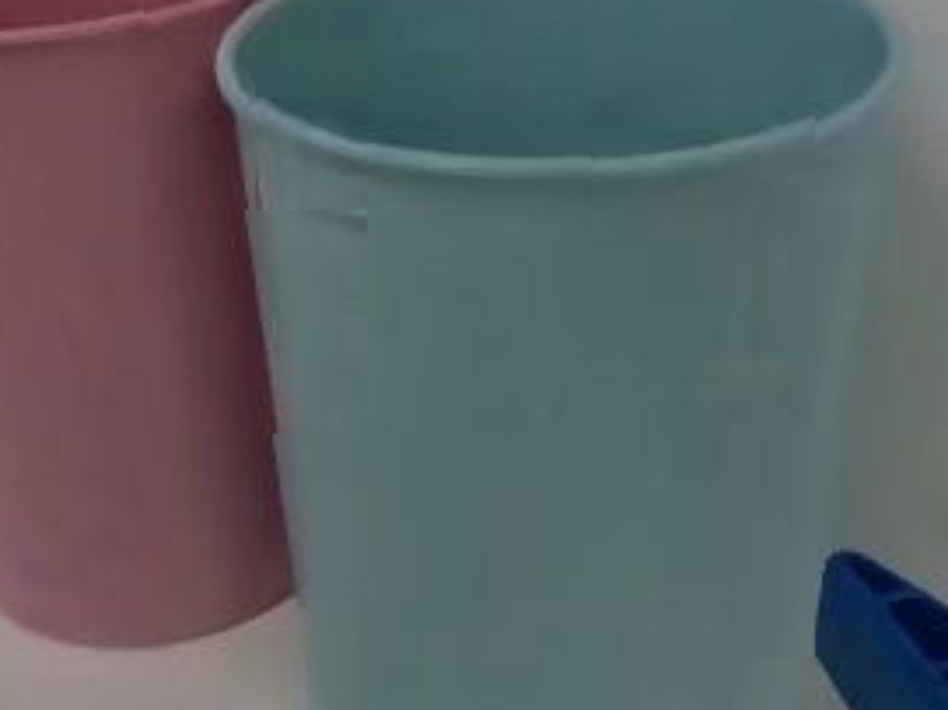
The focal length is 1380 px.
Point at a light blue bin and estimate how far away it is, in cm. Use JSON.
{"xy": [557, 330], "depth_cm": 28.5}
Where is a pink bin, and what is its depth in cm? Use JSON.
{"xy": [50, 159], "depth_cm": 38.5}
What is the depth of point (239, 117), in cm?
31.2
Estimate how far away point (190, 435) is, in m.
0.44
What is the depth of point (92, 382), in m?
0.42
